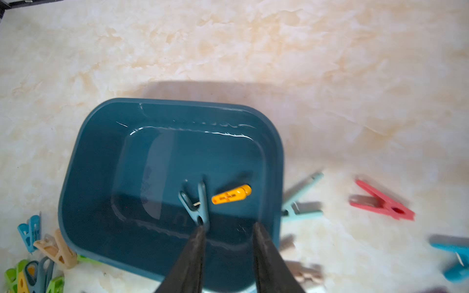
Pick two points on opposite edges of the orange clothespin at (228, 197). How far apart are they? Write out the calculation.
Real span ~ 5.1 cm
Edge pixels: (213, 203), (251, 189)
Span in the image = sqrt((251 - 213)**2 + (203 - 189)**2) = 40 px
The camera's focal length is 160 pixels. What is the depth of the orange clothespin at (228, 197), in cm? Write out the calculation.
Distance = focal length * real span / span in the image = 160 * 5.1 / 40 = 20.4 cm
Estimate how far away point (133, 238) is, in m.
0.20
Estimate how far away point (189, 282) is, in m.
0.06
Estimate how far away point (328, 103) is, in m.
0.22
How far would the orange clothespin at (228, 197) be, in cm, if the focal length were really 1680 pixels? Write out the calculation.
Distance = focal length * real span / span in the image = 1680 * 5.1 / 40 = 214.2 cm
